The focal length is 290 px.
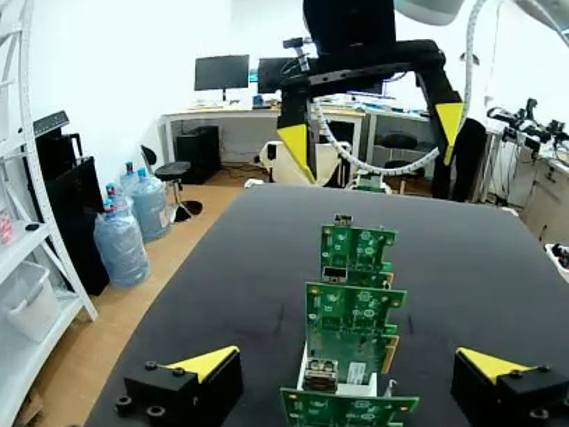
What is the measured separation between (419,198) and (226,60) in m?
2.627

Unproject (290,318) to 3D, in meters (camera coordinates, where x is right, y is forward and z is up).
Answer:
(0.005, 0.347, -0.129)

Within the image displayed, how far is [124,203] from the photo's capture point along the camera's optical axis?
1569 millimetres

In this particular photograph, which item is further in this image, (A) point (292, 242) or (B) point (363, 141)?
(B) point (363, 141)

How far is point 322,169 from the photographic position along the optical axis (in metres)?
1.625

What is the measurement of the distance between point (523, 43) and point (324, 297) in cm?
324.7

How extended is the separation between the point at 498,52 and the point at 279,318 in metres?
3.074

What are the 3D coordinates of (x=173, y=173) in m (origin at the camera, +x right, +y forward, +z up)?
(-0.826, 2.053, 0.302)

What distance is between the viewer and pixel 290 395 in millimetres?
118

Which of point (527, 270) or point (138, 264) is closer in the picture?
point (527, 270)

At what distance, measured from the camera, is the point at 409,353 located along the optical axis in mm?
283

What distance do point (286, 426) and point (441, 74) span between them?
330 mm

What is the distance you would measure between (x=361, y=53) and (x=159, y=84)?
2.665 metres

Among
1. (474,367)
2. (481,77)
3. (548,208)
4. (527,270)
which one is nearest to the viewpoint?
(474,367)

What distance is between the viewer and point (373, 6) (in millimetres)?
167

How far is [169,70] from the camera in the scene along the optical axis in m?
2.402

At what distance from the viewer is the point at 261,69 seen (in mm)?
2470

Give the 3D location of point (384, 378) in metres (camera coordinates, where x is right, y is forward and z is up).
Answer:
(0.098, 0.258, -0.173)

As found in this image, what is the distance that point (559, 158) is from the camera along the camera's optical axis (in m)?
1.375

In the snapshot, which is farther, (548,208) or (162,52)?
(162,52)

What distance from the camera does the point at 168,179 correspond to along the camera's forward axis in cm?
205.7

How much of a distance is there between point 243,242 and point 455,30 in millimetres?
2846

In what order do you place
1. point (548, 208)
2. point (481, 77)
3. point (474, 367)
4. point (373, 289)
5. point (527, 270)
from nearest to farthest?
point (474, 367) < point (373, 289) < point (527, 270) < point (548, 208) < point (481, 77)
